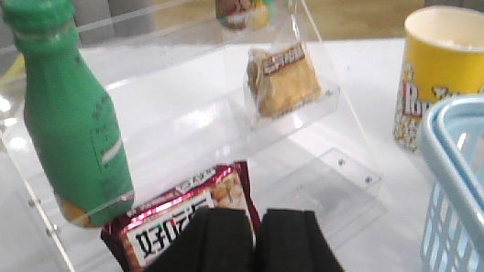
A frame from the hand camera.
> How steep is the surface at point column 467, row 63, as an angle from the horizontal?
81 deg
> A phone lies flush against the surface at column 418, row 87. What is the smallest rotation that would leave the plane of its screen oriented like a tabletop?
84 deg
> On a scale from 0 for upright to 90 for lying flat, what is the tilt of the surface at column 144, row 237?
23 deg
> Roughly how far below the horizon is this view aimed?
38 deg
